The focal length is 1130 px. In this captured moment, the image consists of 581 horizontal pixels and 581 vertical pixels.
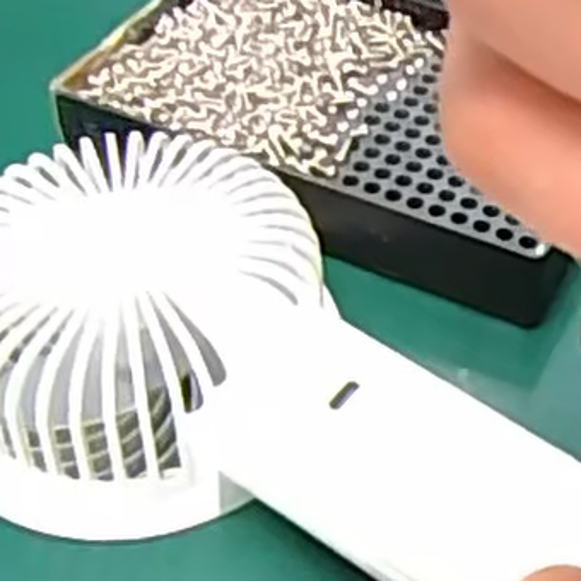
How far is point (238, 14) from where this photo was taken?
32.7 cm

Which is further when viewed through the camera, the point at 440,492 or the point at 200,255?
the point at 200,255

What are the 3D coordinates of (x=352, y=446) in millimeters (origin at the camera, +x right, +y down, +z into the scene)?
(12, 29, 214)

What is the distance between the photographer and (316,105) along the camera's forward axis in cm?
30.5

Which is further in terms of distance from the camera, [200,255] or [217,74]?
[217,74]

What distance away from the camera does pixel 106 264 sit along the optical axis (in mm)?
236

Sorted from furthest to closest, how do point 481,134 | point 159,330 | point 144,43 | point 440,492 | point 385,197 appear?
point 144,43
point 385,197
point 159,330
point 440,492
point 481,134

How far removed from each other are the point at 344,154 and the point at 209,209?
0.061 m

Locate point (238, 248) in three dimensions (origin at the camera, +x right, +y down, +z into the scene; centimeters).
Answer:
(-1.1, -0.9, 23.9)

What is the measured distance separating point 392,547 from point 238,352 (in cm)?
4.8

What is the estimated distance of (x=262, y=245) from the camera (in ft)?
0.787

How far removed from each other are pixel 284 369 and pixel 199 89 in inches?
4.35

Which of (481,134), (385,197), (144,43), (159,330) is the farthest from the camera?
(144,43)

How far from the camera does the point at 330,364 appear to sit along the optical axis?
0.225 metres

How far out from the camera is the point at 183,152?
0.856ft

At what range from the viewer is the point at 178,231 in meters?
0.240

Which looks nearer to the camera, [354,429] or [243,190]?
[354,429]

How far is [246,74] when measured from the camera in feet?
1.017

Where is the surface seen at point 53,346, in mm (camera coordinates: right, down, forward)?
(-46, 10, 230)

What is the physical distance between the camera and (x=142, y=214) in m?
0.242
